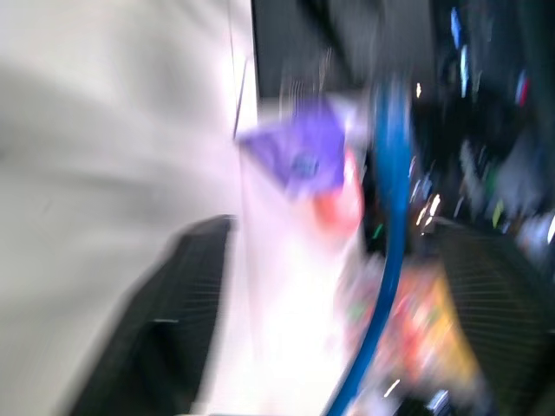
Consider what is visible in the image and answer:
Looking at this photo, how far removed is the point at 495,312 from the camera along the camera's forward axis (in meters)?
0.069

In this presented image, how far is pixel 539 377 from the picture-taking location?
0.212 ft

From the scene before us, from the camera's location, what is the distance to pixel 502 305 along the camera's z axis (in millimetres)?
68

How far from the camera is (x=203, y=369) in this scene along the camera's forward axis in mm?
74

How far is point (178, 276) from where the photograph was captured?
0.069 meters

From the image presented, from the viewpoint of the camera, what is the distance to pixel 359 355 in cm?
9.5

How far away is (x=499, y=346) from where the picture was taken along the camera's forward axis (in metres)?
0.068

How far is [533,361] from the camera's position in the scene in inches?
2.46
